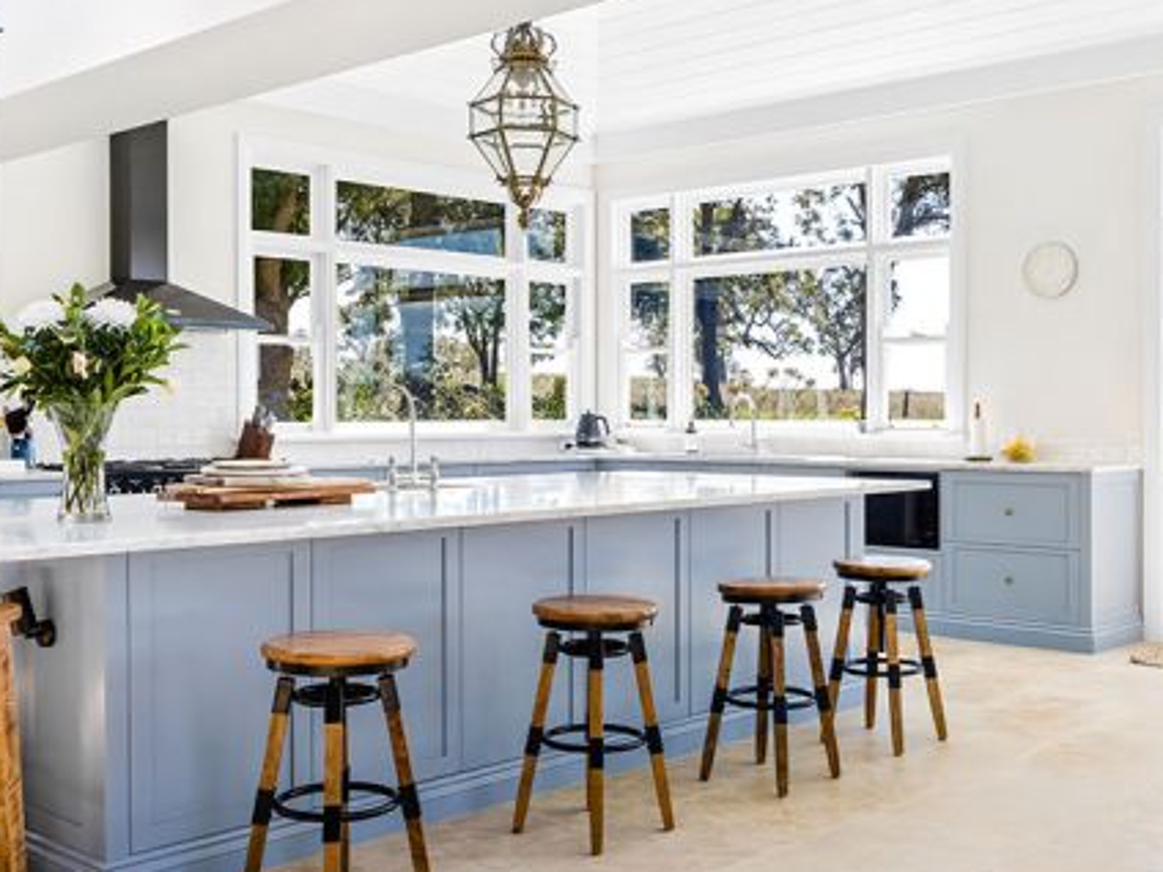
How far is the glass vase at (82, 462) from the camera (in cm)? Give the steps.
Endpoints: (83, 402), (83, 520)
Real span ≈ 31.4 cm
Span in the image = 520 - 402 = 118 px
Focal length ≈ 1390 px
Depth = focal length × real span / span in the image = 1390 × 31.4 / 118 = 369.9 cm
